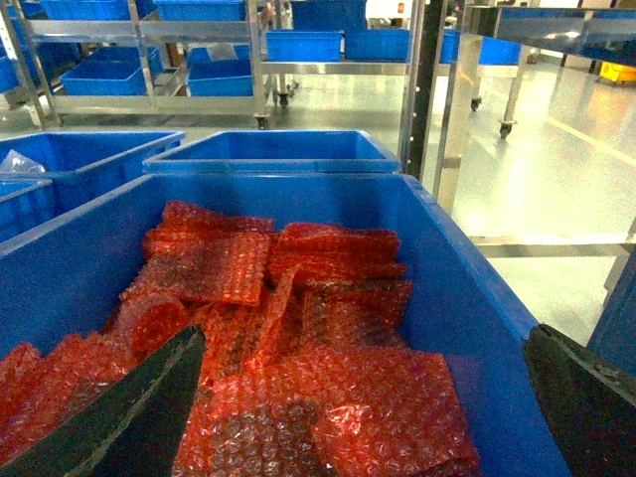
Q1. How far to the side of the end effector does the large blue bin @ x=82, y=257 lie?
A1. 233 mm to the left.

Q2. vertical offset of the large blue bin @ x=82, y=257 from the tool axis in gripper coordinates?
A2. 120 mm down.

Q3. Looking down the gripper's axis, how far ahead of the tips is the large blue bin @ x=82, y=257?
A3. 227 mm.

